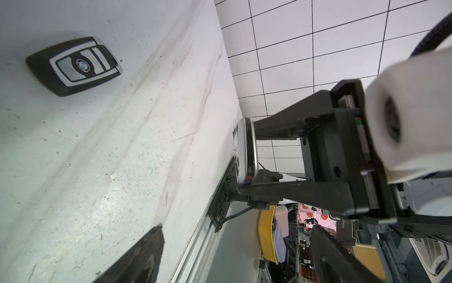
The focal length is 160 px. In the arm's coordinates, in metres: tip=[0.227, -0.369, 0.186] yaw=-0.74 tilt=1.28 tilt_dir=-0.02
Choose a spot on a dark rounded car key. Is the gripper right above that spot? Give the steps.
Dark rounded car key: pixel (77, 64)
Spot straight below the gripper: (78, 212)
Offset right in the image: about -0.031 m
Offset up in the image: about 0.129 m
Image right, in the arm's axes = (cos(yaw), sin(yaw)) = (cos(-0.74), sin(-0.74)) = (0.738, -0.674)
Image up, in the arm's axes = (-sin(yaw), cos(yaw)) = (0.674, 0.738)
Move = offset right * image right + offset up * image up = -0.031 * (0.738, -0.674) + 0.129 * (0.674, 0.738) = (0.064, 0.116) m
Target = tip + move = (0.227, -0.369) + (0.064, 0.116) = (0.291, -0.253) m
Length of the move = sqrt(0.064^2 + 0.116^2) = 0.132 m
Lined up (within 0.02 m)? 0.132 >= 0.02, so no
